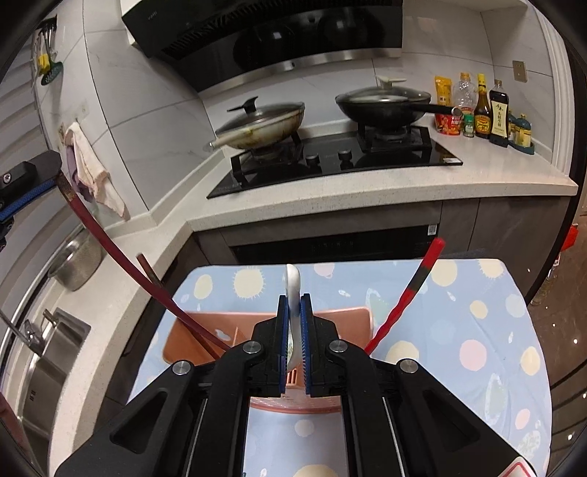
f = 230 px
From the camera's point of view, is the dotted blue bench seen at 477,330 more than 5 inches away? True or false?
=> true
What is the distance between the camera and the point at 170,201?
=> around 68.1 centimeters
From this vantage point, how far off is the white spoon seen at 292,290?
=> around 11.4 centimeters
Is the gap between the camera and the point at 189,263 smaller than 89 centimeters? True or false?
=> true
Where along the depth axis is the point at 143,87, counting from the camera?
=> around 50.9 centimeters
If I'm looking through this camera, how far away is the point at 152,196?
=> around 61.5 centimeters
